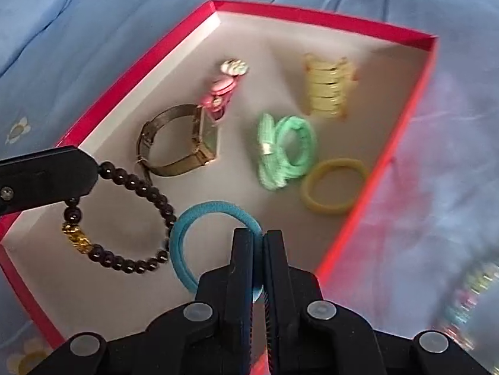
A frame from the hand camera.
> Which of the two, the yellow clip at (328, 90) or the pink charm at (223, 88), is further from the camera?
The pink charm
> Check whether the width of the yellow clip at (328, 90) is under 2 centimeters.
No
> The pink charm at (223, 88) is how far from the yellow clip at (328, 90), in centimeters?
Approx. 8.0 centimeters
